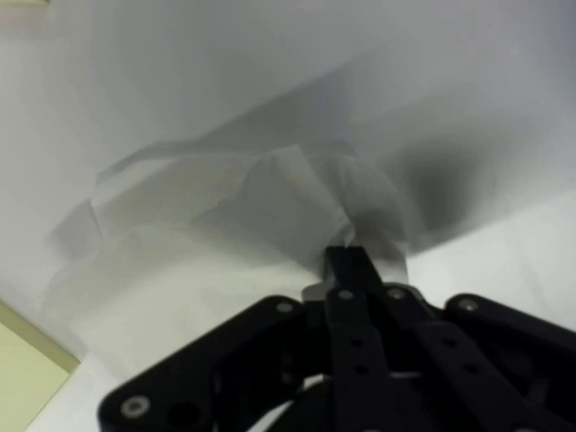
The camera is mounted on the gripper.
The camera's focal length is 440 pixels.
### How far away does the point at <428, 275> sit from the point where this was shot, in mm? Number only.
172

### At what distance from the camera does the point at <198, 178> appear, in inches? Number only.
6.6

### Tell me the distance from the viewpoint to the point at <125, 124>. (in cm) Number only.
16.5

